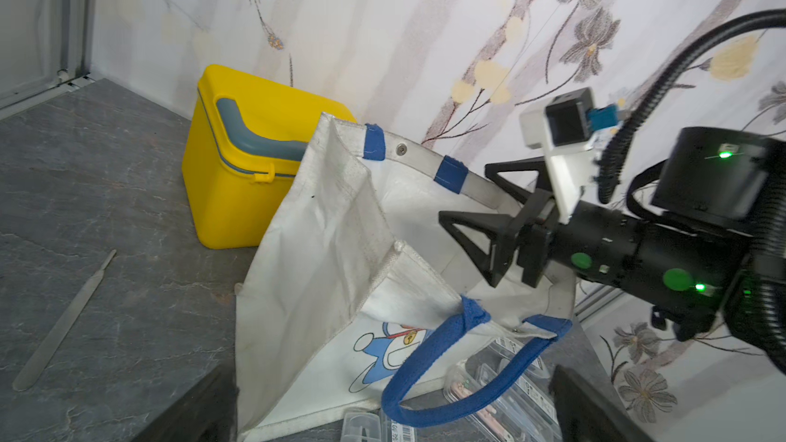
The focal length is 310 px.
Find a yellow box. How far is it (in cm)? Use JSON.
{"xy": [256, 118], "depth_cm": 33.2}
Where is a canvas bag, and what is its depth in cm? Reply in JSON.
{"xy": [359, 276], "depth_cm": 21.6}
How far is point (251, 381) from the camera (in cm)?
29.2
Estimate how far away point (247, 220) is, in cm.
35.7
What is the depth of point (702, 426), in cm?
59.8
